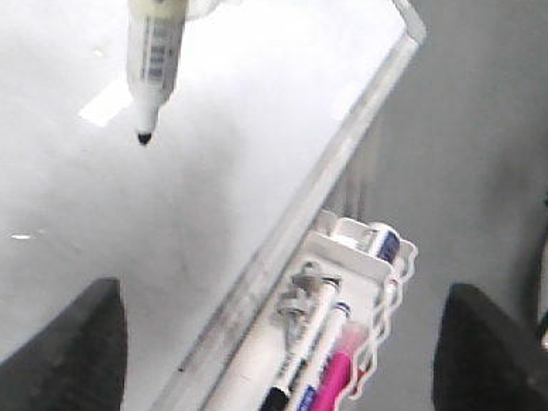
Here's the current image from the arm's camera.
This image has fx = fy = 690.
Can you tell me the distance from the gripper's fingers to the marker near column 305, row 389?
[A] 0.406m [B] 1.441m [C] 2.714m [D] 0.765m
[A]

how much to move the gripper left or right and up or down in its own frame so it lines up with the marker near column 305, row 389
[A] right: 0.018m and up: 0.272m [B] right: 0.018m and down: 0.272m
[B]

